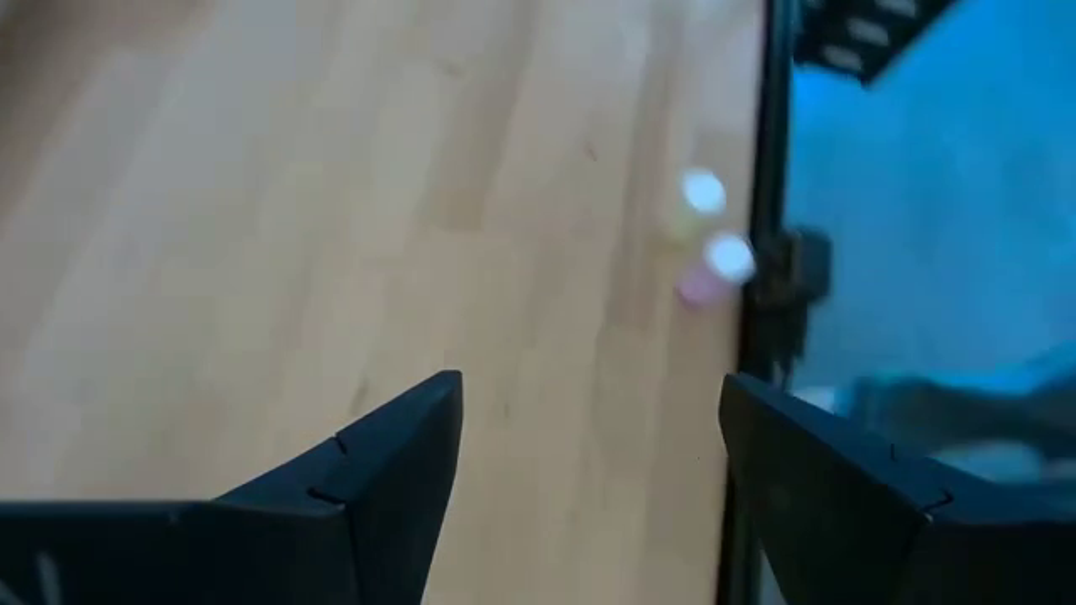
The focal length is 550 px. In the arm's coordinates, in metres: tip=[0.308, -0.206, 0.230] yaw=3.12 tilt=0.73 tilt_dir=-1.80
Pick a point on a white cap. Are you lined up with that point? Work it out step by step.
White cap: at (727, 254)
Going straight down, the gripper lands at: (490, 477)
Error right in the image ≈ 0.132 m
Error up in the image ≈ 0.125 m
Image right, in the arm's axes = (cos(yaw), sin(yaw)) = (cos(3.12), sin(3.12)) = (-1.000, 0.022)
Image up, in the arm's axes = (-sin(yaw), cos(yaw)) = (-0.022, -1.000)
Move = error right × image right + error up × image up = 0.132 × (-1.000, 0.022) + 0.125 × (-0.022, -1.000) = (-0.135, -0.122) m
Goal = tip + move = (0.308, -0.206) + (-0.135, -0.122) = (0.173, -0.328) m
Length of the move = √((-0.135)² + (-0.122)²) = 0.182 m
Lined up (within 0.02 m)? 0.182 ≥ 0.02, so no
